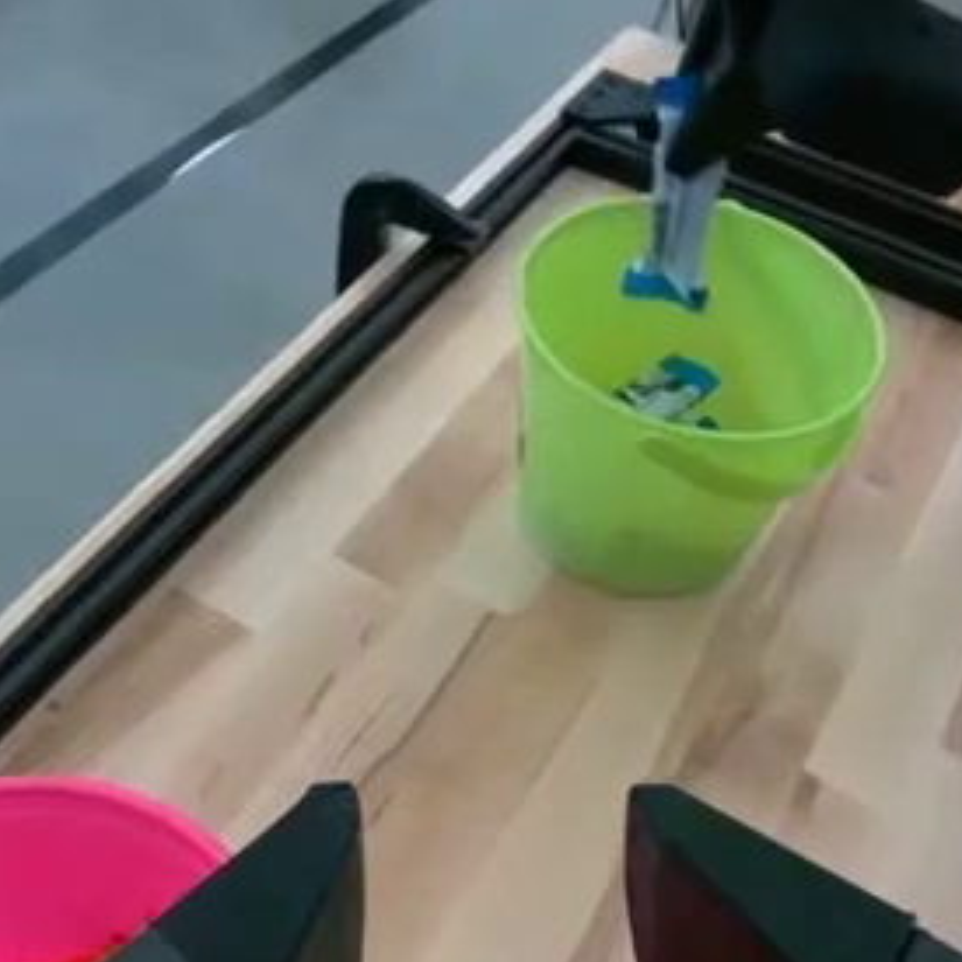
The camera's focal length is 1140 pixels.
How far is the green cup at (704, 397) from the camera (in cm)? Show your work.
True span ≈ 13.3 cm
Endpoints: (526, 397), (869, 397)
Apparent span = 869 - 526 = 343 px
Depth = focal length * true span / apparent span = 1140 * 13.3 / 343 = 44.2 cm
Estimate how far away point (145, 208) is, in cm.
202.3
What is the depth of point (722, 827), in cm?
9.5
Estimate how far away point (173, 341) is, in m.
1.820
